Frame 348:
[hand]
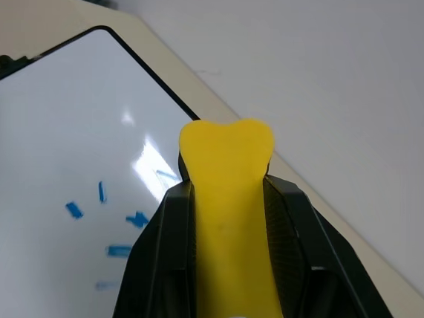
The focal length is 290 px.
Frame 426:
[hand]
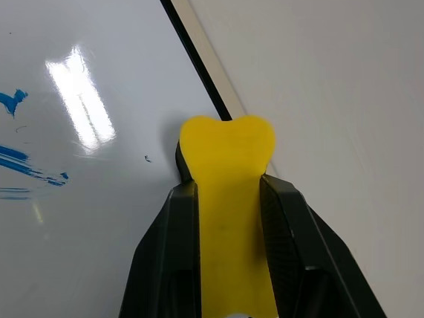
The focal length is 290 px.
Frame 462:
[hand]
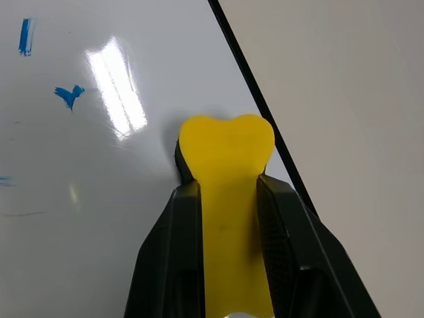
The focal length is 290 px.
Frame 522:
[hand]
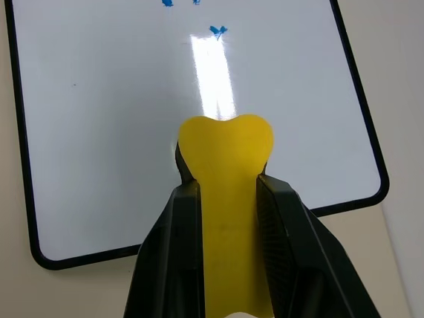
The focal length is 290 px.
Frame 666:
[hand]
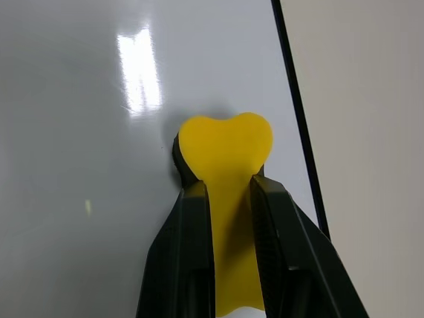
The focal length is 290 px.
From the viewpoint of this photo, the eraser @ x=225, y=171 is 10 cm away.
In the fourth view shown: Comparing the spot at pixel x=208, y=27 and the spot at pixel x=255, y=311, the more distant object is the spot at pixel x=208, y=27.
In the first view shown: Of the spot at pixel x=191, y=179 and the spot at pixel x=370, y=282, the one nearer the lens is the spot at pixel x=370, y=282.
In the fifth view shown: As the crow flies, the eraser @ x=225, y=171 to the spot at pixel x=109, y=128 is 4 cm.
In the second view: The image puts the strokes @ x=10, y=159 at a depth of 9 cm.
